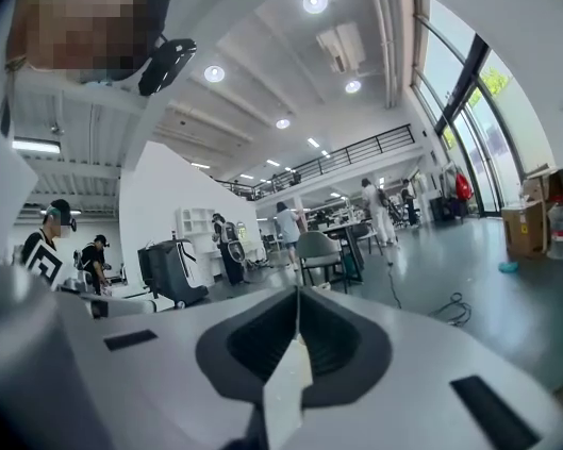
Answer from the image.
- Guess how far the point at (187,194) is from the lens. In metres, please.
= 3.86
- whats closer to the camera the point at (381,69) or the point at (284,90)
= point at (381,69)
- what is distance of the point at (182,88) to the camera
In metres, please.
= 4.21
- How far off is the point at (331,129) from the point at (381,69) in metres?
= 3.14
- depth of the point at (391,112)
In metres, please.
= 4.45
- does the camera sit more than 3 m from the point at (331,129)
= Yes.
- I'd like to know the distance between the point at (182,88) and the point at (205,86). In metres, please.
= 0.90
